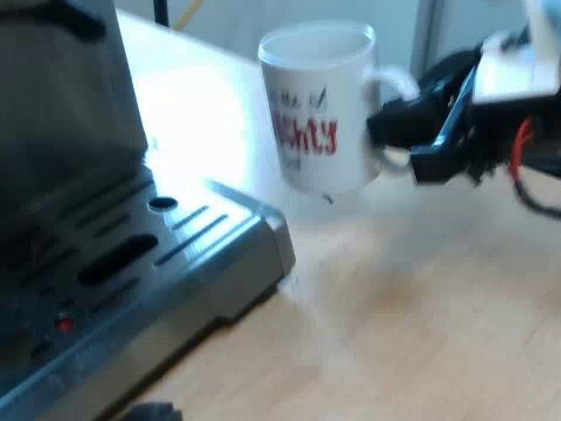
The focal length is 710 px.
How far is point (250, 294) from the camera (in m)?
0.467
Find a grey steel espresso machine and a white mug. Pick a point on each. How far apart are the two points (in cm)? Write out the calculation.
Grey steel espresso machine: pixel (124, 260), depth ≈ 42.6 cm
White mug: pixel (323, 77), depth ≈ 44.9 cm
Gap in the image plane ≈ 16.4 cm
Depth gap = 44.9 - 42.6 = 2.3 cm
Straight-line distance = sqrt(gap in the image plane^2 + depth gap^2) = sqrt(16.4^2 + 2.3^2) = 16.6 cm
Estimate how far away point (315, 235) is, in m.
0.554
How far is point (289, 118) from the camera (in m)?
0.475
